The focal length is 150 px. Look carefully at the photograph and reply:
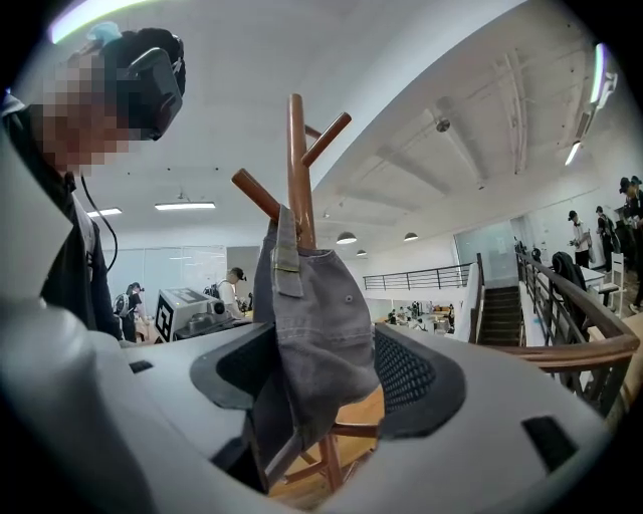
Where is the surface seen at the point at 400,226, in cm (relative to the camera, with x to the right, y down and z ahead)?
(294.6, -105.7, 531.3)

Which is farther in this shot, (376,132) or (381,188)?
(381,188)

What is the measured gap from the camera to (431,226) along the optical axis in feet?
15.006

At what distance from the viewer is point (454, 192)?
3.554 metres

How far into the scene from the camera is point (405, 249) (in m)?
5.670

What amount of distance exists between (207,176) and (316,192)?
287.1cm

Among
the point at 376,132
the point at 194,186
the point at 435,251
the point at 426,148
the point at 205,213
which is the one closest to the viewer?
the point at 376,132

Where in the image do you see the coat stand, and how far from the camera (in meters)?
[294, 151], 0.199 meters

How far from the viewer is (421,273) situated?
5101 millimetres

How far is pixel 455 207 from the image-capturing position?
386.5 cm

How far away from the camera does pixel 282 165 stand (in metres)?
2.752

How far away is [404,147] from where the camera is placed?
7.218 ft

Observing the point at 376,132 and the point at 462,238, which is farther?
the point at 462,238

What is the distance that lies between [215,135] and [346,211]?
354.9 centimetres

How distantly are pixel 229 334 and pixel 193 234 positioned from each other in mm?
4369

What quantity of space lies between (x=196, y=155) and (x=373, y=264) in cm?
703.0

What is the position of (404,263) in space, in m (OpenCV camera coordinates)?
(3.300, 0.365, 5.665)

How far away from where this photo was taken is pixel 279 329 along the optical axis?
84 mm
